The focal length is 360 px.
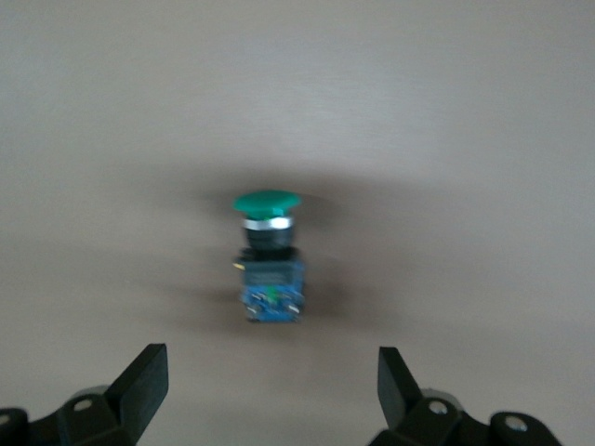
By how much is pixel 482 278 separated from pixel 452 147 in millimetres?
89

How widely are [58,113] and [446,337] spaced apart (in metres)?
0.295

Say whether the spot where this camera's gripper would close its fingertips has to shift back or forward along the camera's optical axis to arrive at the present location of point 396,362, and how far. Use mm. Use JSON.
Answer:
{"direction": "back", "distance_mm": 33}

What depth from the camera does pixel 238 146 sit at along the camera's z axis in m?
0.225

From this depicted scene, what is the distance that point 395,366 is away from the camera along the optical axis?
128 millimetres

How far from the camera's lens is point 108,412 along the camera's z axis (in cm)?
10.5

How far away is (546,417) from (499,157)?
0.191 m

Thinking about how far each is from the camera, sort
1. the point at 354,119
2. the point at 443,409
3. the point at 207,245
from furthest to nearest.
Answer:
the point at 207,245 > the point at 354,119 > the point at 443,409

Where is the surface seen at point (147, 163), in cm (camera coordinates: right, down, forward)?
(-9.8, -3.9, 23.1)

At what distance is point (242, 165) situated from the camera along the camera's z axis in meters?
0.228

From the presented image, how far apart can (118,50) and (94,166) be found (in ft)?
0.243

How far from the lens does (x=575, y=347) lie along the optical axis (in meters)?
0.242

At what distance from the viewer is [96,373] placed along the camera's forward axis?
26.5cm

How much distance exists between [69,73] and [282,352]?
0.749 ft

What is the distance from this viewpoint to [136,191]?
0.235 metres

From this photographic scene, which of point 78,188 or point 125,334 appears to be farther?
point 125,334

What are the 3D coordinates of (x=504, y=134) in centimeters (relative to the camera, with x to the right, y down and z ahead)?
(12.4, -5.5, 21.6)

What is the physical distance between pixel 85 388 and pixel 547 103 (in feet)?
1.211

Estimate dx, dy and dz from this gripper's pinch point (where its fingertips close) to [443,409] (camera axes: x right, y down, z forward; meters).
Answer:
(0.052, -0.007, -0.062)

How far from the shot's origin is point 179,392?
0.265 meters

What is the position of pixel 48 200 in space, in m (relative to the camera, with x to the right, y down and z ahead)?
(-0.168, -0.016, 0.239)

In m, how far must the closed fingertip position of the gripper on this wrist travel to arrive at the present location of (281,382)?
0.109

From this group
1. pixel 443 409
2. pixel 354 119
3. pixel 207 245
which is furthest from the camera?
pixel 207 245

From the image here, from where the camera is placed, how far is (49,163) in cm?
23.4

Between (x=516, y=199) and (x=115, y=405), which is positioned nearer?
(x=115, y=405)

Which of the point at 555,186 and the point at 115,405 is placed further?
the point at 555,186

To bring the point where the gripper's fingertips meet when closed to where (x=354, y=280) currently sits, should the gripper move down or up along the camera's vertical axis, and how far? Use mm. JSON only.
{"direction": "up", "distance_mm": 23}
